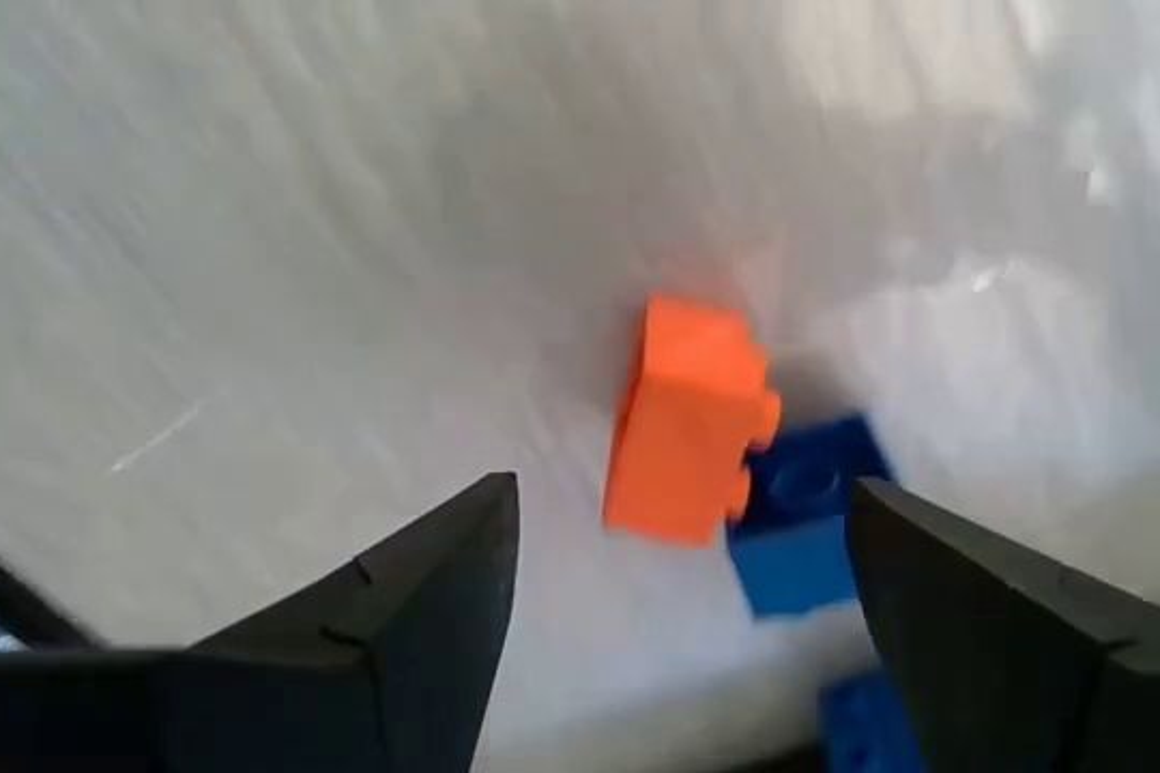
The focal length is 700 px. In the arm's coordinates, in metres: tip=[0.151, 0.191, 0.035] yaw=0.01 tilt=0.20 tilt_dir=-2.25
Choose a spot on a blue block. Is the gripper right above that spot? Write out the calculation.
Blue block: pixel (802, 512)
Where the gripper would land: (705, 387)
Offset right in the picture ≈ 0.019 m
Offset up in the picture ≈ -0.012 m
Picture right, in the arm's axes = (cos(yaw), sin(yaw)) = (cos(0.01), sin(0.01)) = (1.000, 0.010)
Picture up, in the arm's axes = (-sin(yaw), cos(yaw)) = (-0.010, 1.000)
Move = offset right × picture right + offset up × picture up = 0.019 × (1.000, 0.010) + (-0.012) × (-0.010, 1.000) = (0.019, -0.012) m
New position = tip + move = (0.151, 0.191) + (0.019, -0.012) = (0.170, 0.179) m
Distance to move = √(0.019² + (-0.012)²) = 0.022 m
Lined up (within 0.02 m)? 0.022 ≥ 0.02, so no
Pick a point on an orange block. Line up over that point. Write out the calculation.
Orange block: pixel (688, 419)
Where the gripper would land: (705, 387)
Offset right in the picture ≈ -0.002 m
Offset up in the picture ≈ 0.011 m (measured parallel to the ground, though from here the point appears below the landing spot)
Picture right, in the arm's axes = (cos(yaw), sin(yaw)) = (cos(0.01), sin(0.01)) = (1.000, 0.010)
Picture up, in the arm's axes = (-sin(yaw), cos(yaw)) = (-0.010, 1.000)
Move = offset right × picture right + offset up × picture up = -0.002 × (1.000, 0.010) + 0.011 × (-0.010, 1.000) = (-0.002, 0.011) m
New position = tip + move = (0.151, 0.191) + (-0.002, 0.011) = (0.149, 0.202) m
Distance to move = √((-0.002)² + 0.011²) = 0.011 m
Lined up already (within 0.02 m)? 0.011 < 0.02, so yes
